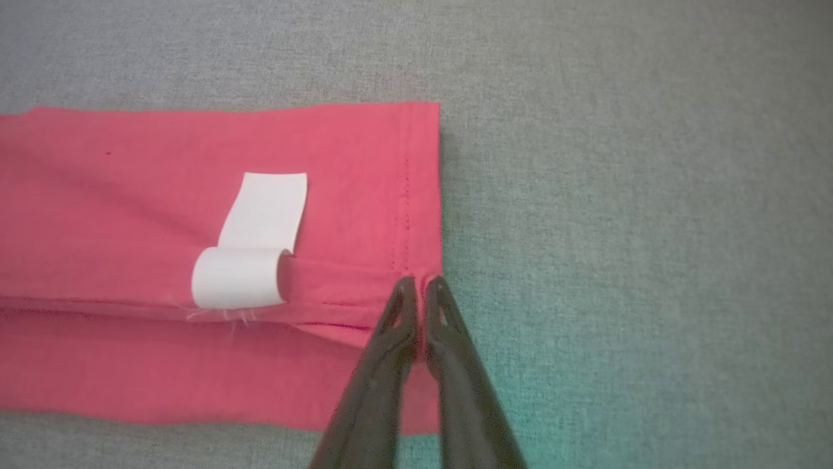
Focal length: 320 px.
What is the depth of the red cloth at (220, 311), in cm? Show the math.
Physical size ≈ 12.7 cm
Opposite edges: (220, 113), (220, 420)
Size in the image = 420 - 113 = 307 px
Distance = focal length × physical size / size in the image = 320 × 12.7 / 307 = 13.2 cm
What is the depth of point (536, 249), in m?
0.135
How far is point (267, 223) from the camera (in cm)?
11.9
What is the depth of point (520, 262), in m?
0.134
